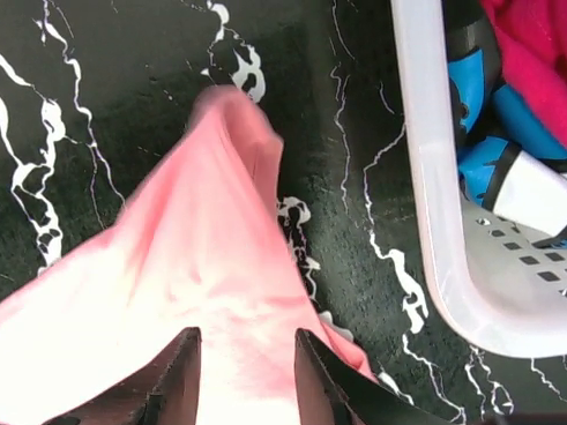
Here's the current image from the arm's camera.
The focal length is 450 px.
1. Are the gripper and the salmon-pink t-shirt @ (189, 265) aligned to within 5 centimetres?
no
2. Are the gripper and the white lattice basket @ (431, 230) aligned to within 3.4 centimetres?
no
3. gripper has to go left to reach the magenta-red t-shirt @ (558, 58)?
no
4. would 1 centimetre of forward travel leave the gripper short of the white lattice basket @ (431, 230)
yes
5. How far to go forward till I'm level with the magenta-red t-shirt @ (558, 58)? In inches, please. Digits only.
2.5
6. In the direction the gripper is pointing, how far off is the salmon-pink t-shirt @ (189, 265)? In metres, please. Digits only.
0.081
